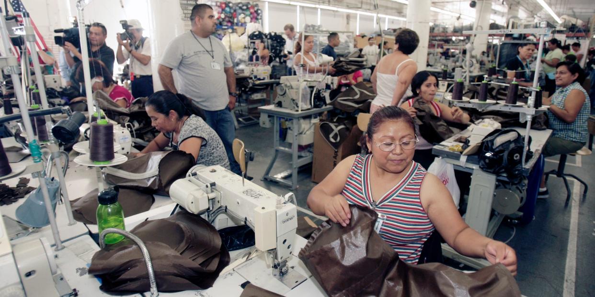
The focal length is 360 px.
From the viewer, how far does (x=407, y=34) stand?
3.08 metres

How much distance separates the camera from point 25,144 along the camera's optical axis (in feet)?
7.58

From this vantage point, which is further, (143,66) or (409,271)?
(143,66)

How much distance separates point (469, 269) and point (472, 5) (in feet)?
29.7

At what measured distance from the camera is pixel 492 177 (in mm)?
2318

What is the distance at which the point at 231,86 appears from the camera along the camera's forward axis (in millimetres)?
3705

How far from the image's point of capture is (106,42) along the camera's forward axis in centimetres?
232

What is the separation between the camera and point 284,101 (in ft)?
12.6

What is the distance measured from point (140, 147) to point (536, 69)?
296 centimetres

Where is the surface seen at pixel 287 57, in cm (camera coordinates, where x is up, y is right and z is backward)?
(211, -24, -827)

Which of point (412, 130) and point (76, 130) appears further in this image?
point (412, 130)

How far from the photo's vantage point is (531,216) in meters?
3.15

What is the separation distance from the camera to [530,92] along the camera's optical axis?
2.47 m

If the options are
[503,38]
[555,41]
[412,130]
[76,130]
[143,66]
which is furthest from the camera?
[555,41]

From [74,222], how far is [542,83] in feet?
25.7

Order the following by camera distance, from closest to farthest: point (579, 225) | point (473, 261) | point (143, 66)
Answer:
point (473, 261)
point (579, 225)
point (143, 66)

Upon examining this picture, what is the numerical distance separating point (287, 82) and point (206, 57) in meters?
0.92

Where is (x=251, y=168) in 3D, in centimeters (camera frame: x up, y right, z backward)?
(-25, -59, -453)

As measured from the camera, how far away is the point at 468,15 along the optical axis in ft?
56.9

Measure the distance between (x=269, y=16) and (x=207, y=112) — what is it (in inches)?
410

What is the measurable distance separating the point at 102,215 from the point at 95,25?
1527mm

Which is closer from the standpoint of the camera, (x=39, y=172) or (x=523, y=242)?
(x=39, y=172)

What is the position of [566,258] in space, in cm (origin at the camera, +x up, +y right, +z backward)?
(-82, 201, -266)
